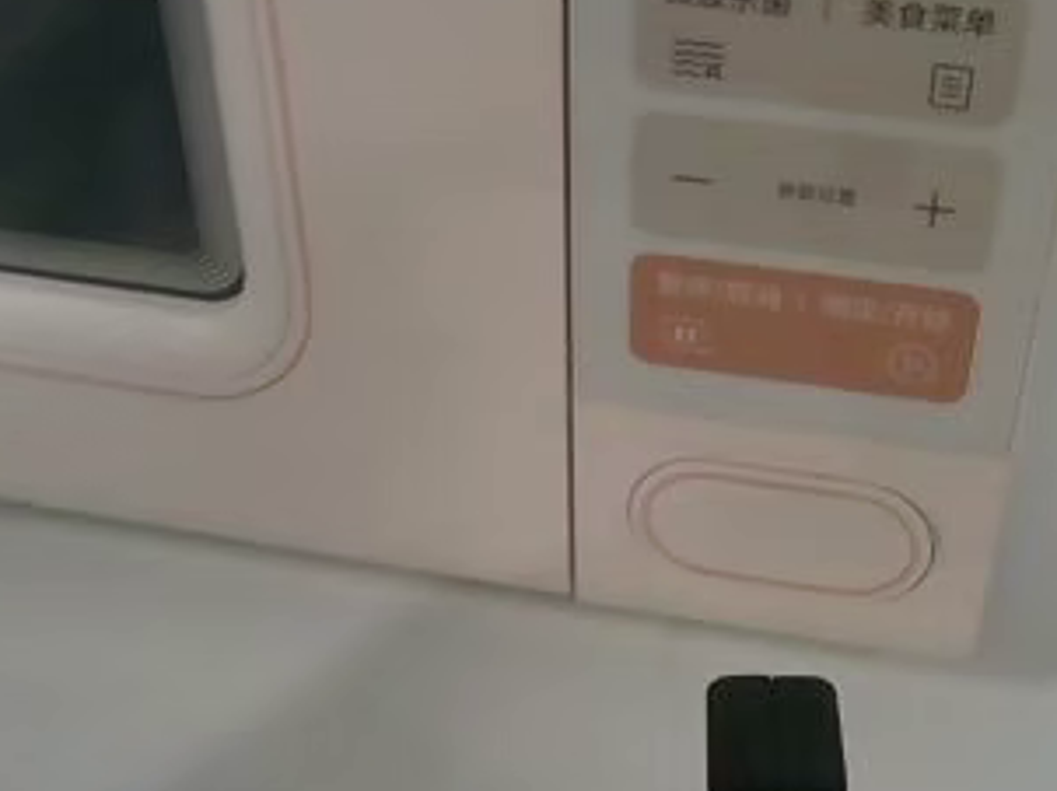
the wide cream pill-shaped button at column 785, row 523 len: 5.7 cm
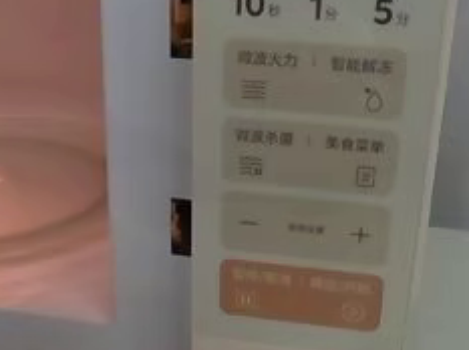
the orange key at column 300, row 296 len: 5.9 cm
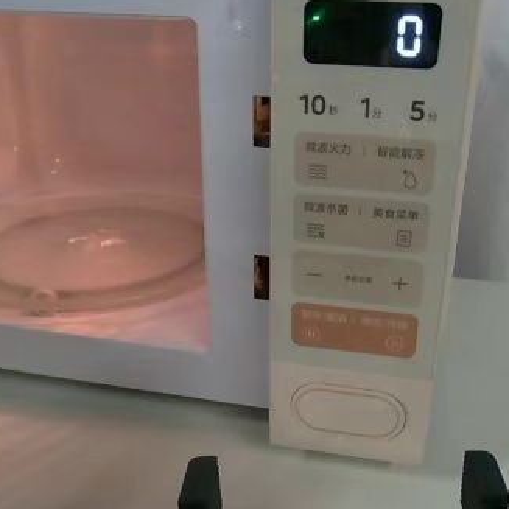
the button at column 349, row 411 len: 5.6 cm
